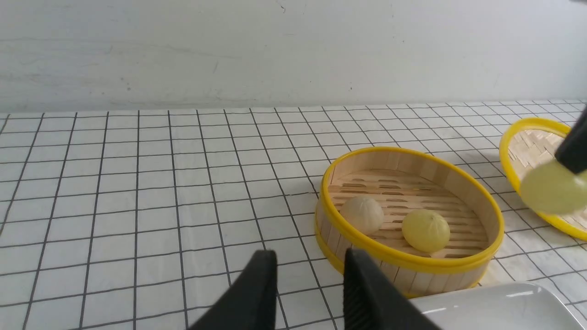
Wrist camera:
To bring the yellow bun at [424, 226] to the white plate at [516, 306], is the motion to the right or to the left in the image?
right

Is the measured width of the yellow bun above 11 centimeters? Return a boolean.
false

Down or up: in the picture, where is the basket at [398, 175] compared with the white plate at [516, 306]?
up

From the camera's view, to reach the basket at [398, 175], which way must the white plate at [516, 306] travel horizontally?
left

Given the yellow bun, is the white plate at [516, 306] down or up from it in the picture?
down

